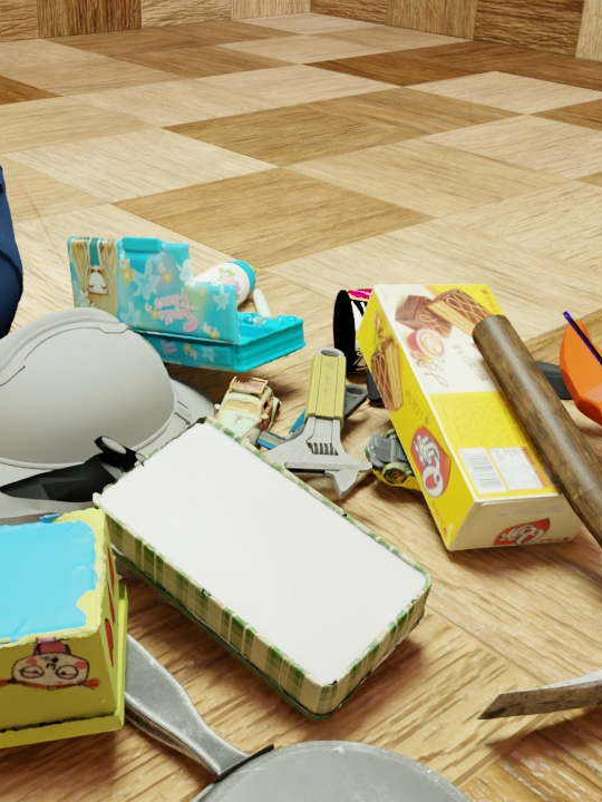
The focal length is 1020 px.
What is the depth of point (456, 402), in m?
0.773
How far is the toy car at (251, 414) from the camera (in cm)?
89.0
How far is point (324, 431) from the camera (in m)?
0.832
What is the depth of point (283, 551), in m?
0.630
